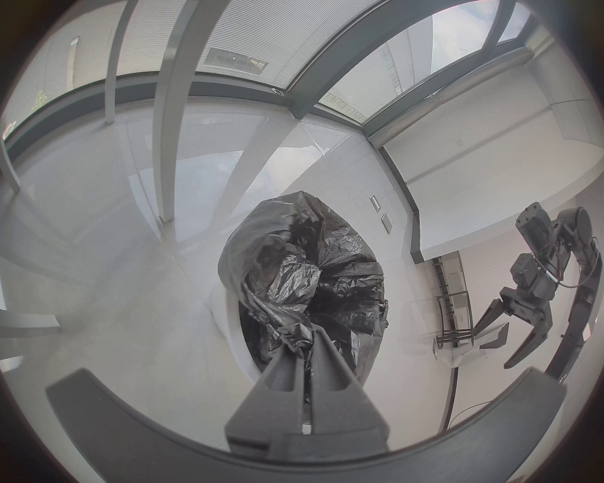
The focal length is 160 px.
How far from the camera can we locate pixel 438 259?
1.989 meters

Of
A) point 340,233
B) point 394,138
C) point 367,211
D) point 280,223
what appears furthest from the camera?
point 394,138

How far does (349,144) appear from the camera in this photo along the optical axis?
3.907 feet

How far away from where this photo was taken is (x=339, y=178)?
82.0 centimetres

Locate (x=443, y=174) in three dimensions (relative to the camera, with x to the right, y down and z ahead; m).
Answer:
(1.901, -0.917, 1.632)

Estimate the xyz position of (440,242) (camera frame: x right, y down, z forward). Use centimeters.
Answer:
(118.3, 0.3, 112.1)

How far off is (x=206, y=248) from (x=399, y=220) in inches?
60.15

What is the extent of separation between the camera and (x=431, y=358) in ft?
3.573

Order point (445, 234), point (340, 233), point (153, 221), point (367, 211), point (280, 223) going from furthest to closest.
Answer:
point (445, 234) > point (367, 211) > point (153, 221) > point (340, 233) > point (280, 223)

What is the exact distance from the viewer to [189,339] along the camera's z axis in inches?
9.49

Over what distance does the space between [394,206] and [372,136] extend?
3.400ft

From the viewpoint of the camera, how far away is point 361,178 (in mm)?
1056

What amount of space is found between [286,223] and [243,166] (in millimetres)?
414

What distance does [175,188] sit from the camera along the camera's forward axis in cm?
30.5

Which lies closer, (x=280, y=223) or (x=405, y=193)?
(x=280, y=223)

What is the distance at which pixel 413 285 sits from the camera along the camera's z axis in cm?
111.5

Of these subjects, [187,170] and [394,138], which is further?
[394,138]

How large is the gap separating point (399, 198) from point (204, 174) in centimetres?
200.7

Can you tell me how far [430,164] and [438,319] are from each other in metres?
2.016

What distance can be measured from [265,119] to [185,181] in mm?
484

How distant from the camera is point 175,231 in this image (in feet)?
0.934

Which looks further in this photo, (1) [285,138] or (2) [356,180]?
(2) [356,180]

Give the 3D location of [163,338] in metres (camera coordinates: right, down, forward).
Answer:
(-0.250, 0.174, 0.211)
